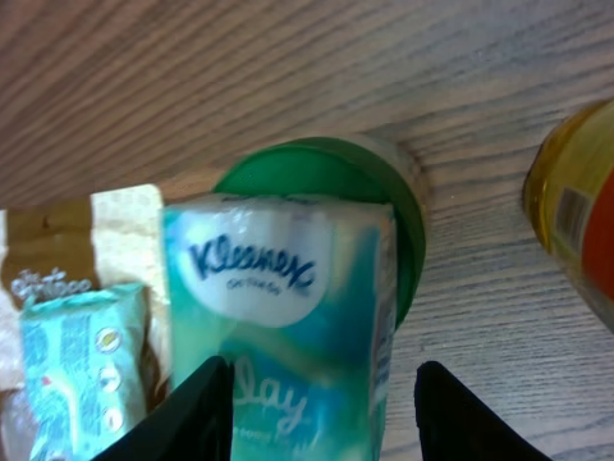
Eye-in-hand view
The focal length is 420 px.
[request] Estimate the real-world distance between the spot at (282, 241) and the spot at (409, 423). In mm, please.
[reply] 167
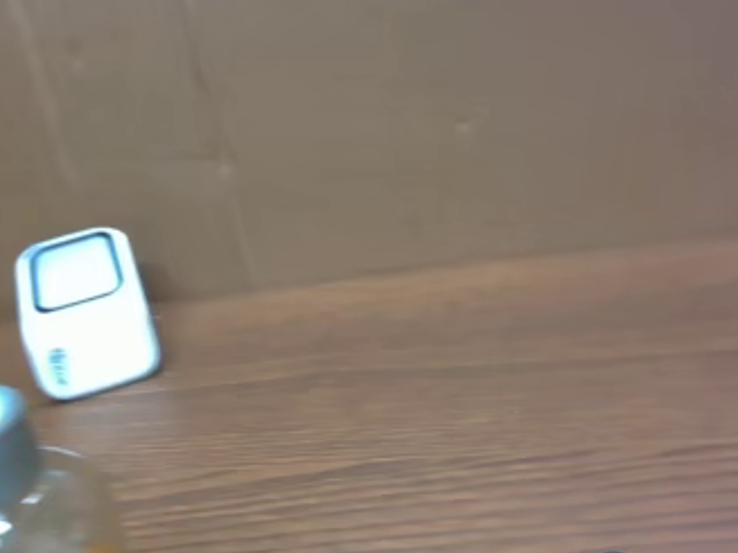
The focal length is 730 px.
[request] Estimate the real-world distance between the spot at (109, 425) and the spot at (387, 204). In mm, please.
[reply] 284
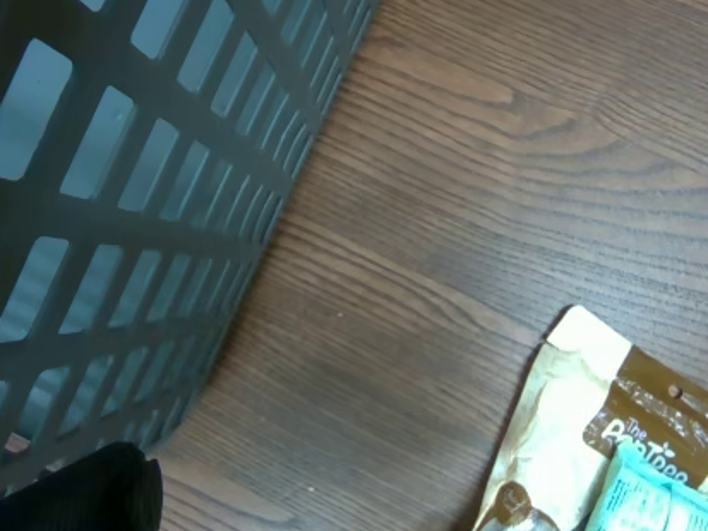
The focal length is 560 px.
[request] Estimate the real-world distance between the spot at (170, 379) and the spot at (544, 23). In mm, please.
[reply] 287
